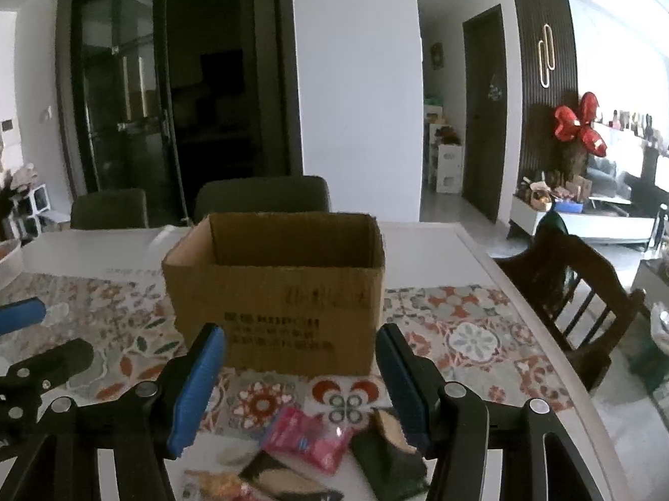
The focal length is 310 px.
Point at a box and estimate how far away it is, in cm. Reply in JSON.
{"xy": [291, 287], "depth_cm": 28.9}
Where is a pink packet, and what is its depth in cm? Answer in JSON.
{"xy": [294, 433], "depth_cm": 25.3}
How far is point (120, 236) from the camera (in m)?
0.803
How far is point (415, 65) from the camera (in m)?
1.210
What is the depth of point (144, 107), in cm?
150.5
